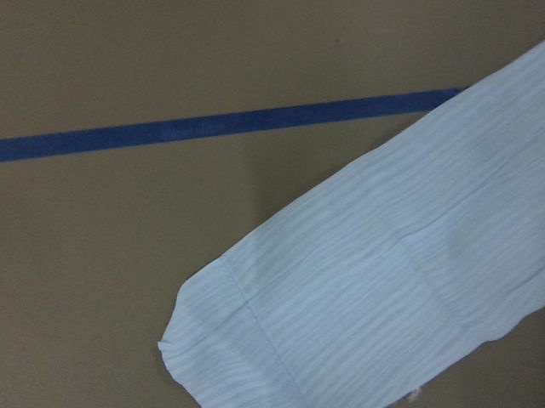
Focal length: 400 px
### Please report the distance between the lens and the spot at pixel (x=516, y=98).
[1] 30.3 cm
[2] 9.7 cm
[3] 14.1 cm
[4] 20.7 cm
[4]

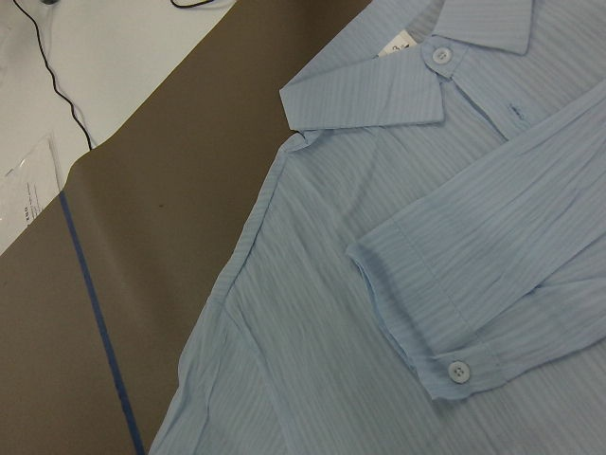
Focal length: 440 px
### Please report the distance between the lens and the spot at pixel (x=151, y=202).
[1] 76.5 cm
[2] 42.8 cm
[2]

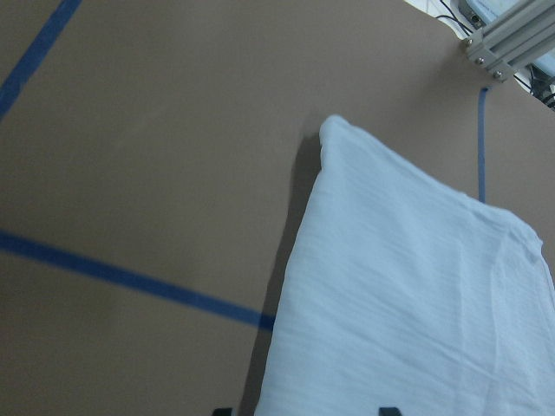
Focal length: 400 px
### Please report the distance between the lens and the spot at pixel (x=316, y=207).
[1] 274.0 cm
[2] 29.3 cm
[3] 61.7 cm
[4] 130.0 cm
[2]

